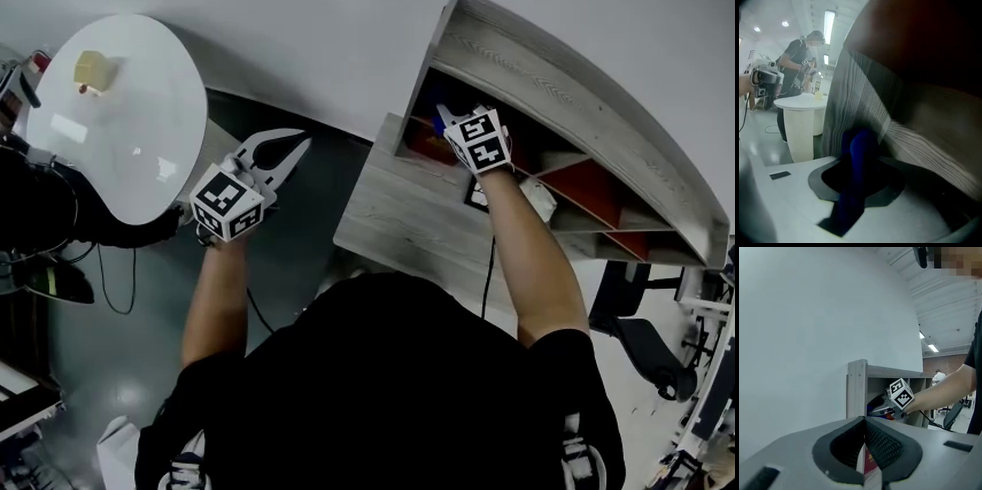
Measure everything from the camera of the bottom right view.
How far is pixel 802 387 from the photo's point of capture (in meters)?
0.301

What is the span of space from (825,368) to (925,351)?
20.145 feet

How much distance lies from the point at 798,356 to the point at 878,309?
585mm

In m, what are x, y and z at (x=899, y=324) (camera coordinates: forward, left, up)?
(0.723, -0.345, 0.400)

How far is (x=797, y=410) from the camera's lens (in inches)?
11.00

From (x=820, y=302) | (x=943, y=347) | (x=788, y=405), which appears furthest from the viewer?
(x=943, y=347)

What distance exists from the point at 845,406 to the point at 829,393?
95 mm

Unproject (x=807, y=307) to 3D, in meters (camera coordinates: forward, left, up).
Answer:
(0.324, 0.232, 0.270)

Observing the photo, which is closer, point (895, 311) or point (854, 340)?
point (854, 340)

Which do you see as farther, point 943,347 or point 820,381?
point 943,347

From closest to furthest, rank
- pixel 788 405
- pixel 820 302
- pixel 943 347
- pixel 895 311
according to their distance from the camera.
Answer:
pixel 788 405 → pixel 820 302 → pixel 895 311 → pixel 943 347

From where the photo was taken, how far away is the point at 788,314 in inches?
11.05

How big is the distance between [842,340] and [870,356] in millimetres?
176

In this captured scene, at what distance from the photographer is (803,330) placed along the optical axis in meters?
0.316

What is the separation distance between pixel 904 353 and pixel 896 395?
561 millimetres

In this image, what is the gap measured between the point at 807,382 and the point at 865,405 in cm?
23.0

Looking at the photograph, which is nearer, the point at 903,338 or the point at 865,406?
the point at 865,406

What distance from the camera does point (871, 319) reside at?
528 millimetres

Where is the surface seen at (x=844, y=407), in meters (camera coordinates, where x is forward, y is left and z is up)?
(0.386, 0.073, -0.178)

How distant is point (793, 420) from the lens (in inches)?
10.46

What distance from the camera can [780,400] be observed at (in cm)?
25.1

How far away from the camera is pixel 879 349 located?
0.545 m

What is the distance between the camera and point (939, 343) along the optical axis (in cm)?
355.0
